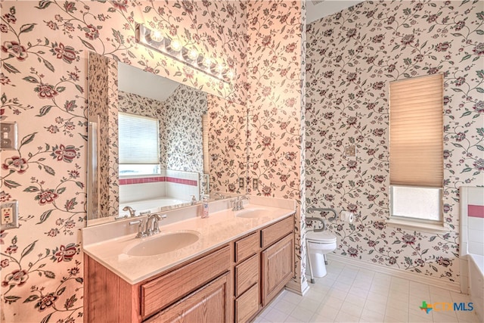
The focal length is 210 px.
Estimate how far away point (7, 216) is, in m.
0.950
